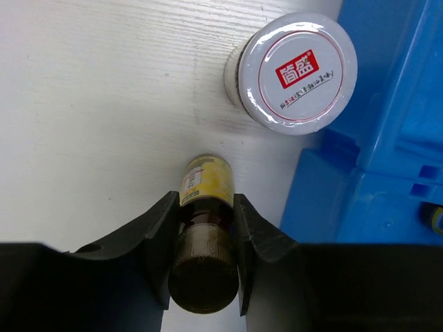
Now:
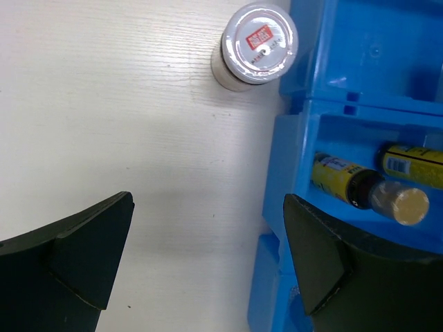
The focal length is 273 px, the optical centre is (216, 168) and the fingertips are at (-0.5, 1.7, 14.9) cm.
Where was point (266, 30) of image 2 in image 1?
[308, 59]
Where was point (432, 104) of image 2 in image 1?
out of view
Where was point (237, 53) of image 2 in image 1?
[260, 91]
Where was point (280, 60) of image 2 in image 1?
[324, 105]
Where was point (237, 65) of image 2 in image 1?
[257, 109]
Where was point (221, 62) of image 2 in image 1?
[236, 92]
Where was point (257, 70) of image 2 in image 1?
[287, 118]
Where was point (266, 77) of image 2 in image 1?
[298, 128]
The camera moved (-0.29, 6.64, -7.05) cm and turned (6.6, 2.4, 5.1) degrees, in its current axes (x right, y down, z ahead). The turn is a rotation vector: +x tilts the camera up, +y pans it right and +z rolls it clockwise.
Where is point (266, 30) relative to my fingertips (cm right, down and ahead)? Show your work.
Same point in image 1: (308, 59)
Lens distortion: small
With the camera's turn undone = (308, 59) rotated by (-6.6, -2.4, -5.1) degrees = (284, 88)
Disparity in y = 88 - 30 = 58 px
Pixels from centre = 88 - 168 = -80 px
Depth = (focal length × move down - pixels from centre × move ahead) / disparity = (273 × 6.64 - (-80) × (-7.05)) / 58 = (1812.72 - 564) / 58 = 1248.72 / 58 = 21.5 cm
Right of the camera = (x - centre x) × depth / focal length = (266 - 216) × 21.5 / 273 = 3.9 cm
Down from the camera = (y - centre y) × depth / focal length = (30 - 168) × 21.5 / 273 = -10.9 cm
Offset = (right, down, depth) - fingertips = (3.9, -10.9, 21.5) - (-0.5, 1.7, 14.9) = (4.4, -12.6, 6.6) cm
Between the fingers? no
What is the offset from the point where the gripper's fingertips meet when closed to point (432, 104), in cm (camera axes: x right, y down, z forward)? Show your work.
Same point in image 1: out of view, so can't triangulate
Depth by eye ≈ 22.6 cm
Right of the camera ≈ 18.2 cm
Down from the camera ≈ -5.4 cm
Offset = (right, down, depth) - fingertips = (18.2, -5.4, 22.6) - (-0.5, 1.7, 14.9) = (18.7, -7.1, 7.7) cm
Between the fingers? no
